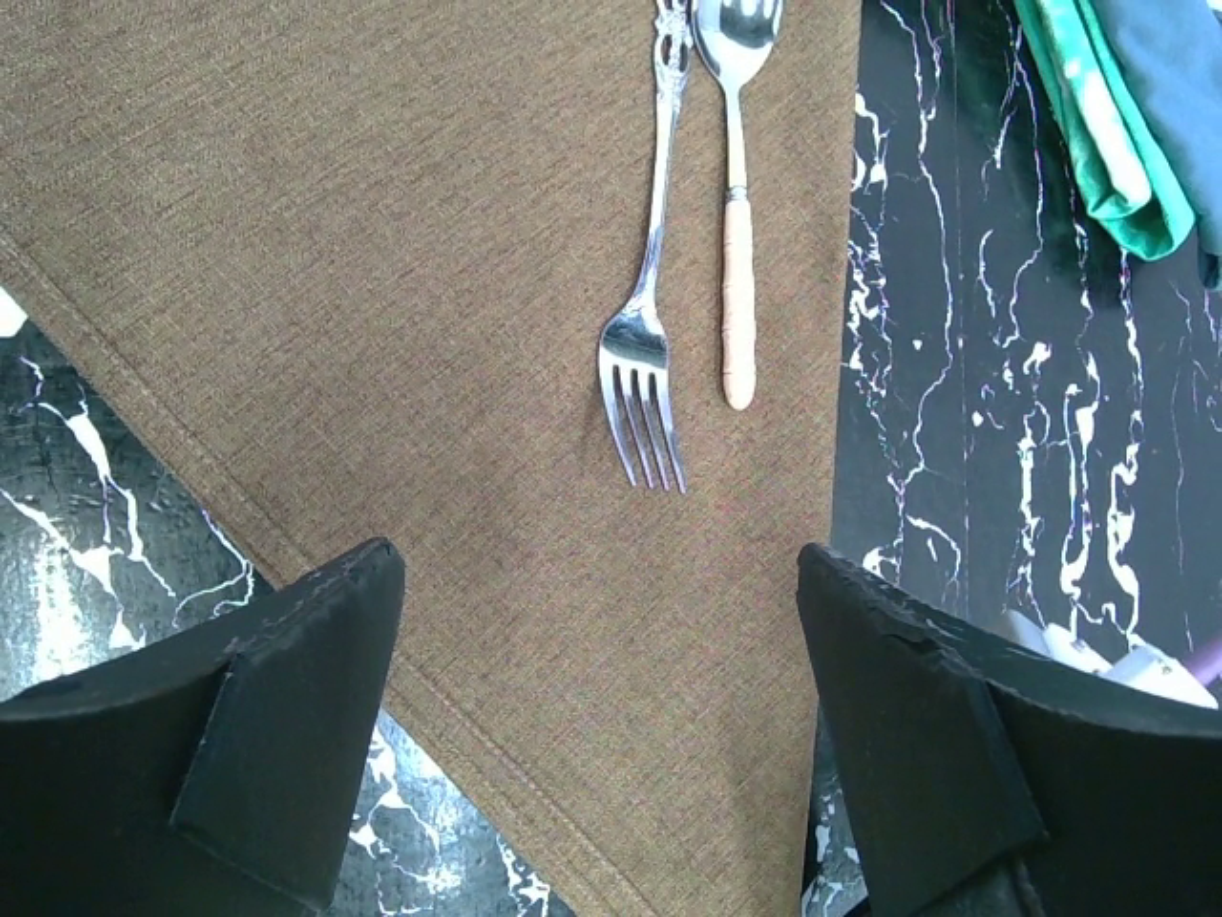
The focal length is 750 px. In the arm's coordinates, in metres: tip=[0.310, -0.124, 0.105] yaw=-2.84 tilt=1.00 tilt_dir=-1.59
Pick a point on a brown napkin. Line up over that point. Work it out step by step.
Brown napkin: at (329, 237)
Where the gripper would land: (472, 540)
Offset right in the picture ≈ -0.046 m
Offset up in the picture ≈ 0.089 m
Picture right, in the arm's axes = (cos(yaw), sin(yaw)) = (cos(-2.84), sin(-2.84)) = (-0.955, -0.297)
Picture up, in the arm's axes = (-sin(yaw), cos(yaw)) = (0.297, -0.955)
Move = offset right * picture right + offset up * picture up = -0.046 * (-0.955, -0.297) + 0.089 * (0.297, -0.955) = (0.070, -0.071) m
Target = tip + move = (0.310, -0.124) + (0.070, -0.071) = (0.380, -0.195) m
Length of the move = sqrt(0.070^2 + (-0.071)^2) = 0.100 m
Lined up before moving (within 0.02 m)? 0.100 >= 0.02, so no
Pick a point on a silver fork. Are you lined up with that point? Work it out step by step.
Silver fork: at (634, 352)
Where the gripper would land: (472, 540)
Offset right in the picture ≈ 0.056 m
Offset up in the picture ≈ 0.064 m
Picture right, in the arm's axes = (cos(yaw), sin(yaw)) = (cos(-2.84), sin(-2.84)) = (-0.955, -0.297)
Picture up, in the arm's axes = (-sin(yaw), cos(yaw)) = (0.297, -0.955)
Move = offset right * picture right + offset up * picture up = 0.056 * (-0.955, -0.297) + 0.064 * (0.297, -0.955) = (-0.034, -0.078) m
Target = tip + move = (0.310, -0.124) + (-0.034, -0.078) = (0.276, -0.202) m
Length of the move = sqrt((-0.034)^2 + (-0.078)^2) = 0.085 m
Lined up (within 0.02 m)? 0.085 >= 0.02, so no
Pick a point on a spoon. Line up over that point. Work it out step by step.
Spoon: at (736, 29)
Where the gripper would land: (472, 540)
Offset right in the picture ≈ 0.093 m
Offset up in the picture ≈ 0.190 m
Picture right, in the arm's axes = (cos(yaw), sin(yaw)) = (cos(-2.84), sin(-2.84)) = (-0.955, -0.297)
Picture up, in the arm's axes = (-sin(yaw), cos(yaw)) = (0.297, -0.955)
Move = offset right * picture right + offset up * picture up = 0.093 * (-0.955, -0.297) + 0.190 * (0.297, -0.955) = (-0.032, -0.209) m
Target = tip + move = (0.310, -0.124) + (-0.032, -0.209) = (0.278, -0.333) m
Length of the move = sqrt((-0.032)^2 + (-0.209)^2) = 0.211 m
Lined up before moving (within 0.02 m)? 0.211 >= 0.02, so no
